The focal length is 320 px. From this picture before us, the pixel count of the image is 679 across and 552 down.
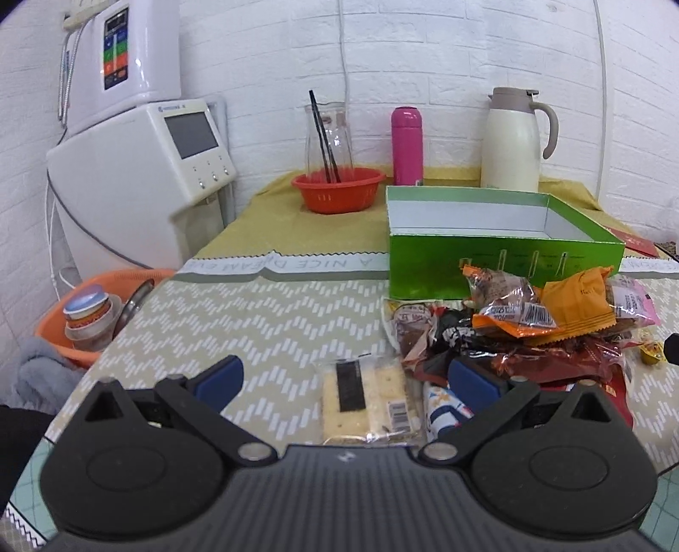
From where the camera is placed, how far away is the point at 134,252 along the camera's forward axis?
56.9 centimetres

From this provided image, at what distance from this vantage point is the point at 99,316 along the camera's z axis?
461mm

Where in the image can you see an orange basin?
(54,328)

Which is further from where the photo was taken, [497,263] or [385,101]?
[385,101]

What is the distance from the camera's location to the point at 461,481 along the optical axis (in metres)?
0.05

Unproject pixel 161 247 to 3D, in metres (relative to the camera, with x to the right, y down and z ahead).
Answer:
(-0.383, -0.070, 0.561)

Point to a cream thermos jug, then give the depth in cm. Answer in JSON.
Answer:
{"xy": [515, 140], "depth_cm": 51.6}

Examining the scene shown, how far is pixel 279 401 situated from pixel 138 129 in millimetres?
545

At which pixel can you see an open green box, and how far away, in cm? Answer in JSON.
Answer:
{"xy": [501, 259], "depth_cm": 27.9}

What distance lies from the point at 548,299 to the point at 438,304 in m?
0.12

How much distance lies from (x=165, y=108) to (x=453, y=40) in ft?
2.01

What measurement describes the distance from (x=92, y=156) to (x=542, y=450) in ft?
2.52

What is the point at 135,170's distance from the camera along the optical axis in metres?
0.48

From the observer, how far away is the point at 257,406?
0.682 ft

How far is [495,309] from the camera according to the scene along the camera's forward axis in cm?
18.4

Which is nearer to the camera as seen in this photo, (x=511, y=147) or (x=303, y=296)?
(x=303, y=296)

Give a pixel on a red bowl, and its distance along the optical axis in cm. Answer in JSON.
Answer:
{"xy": [337, 189], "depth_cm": 53.6}

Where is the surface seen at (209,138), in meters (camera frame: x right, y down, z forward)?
(-0.310, -0.315, 0.596)

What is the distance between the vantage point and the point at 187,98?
616mm

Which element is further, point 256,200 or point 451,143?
point 256,200

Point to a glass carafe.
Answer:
(326, 140)

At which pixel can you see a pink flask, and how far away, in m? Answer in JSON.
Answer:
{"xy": [407, 144], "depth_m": 0.574}

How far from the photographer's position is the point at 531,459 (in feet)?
0.17
